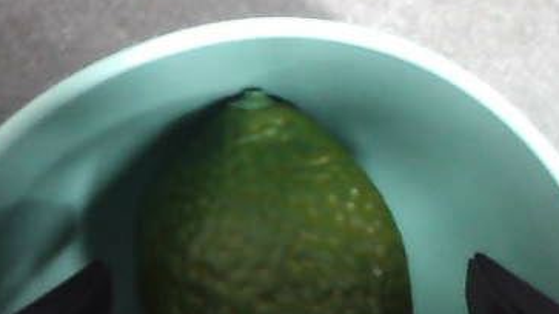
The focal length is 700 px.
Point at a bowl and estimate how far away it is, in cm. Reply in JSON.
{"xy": [39, 202], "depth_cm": 12.4}
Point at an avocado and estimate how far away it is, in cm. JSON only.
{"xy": [274, 282], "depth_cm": 10.7}
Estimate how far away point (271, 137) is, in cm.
12.2
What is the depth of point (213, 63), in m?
0.115
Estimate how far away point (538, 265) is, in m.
0.132
